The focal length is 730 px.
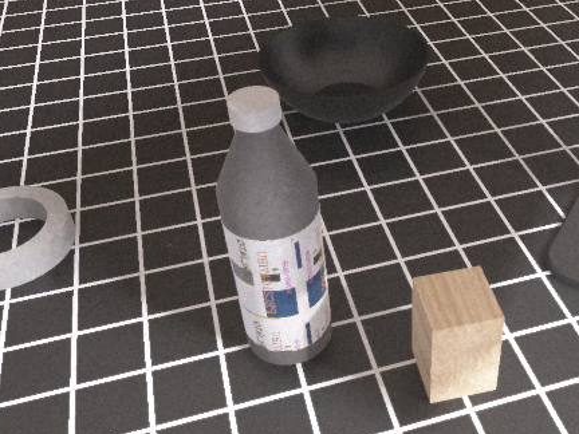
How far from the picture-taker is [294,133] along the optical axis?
2.501 feet

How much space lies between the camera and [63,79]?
894mm

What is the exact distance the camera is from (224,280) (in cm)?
60.5

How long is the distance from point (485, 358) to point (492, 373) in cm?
1.8

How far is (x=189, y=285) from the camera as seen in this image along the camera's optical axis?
1.984ft

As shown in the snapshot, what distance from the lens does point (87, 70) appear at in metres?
0.907

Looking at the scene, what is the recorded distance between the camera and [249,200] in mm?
440

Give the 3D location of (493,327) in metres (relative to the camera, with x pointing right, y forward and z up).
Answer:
(0.129, 0.447, -0.070)

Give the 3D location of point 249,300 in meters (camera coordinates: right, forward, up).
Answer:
(-0.026, 0.498, -0.056)

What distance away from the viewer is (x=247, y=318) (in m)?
0.517

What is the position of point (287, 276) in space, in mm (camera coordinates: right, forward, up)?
(-1, 474, -39)

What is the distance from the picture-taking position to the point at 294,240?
1.503 feet

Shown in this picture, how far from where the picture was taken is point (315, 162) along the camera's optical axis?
0.719 m
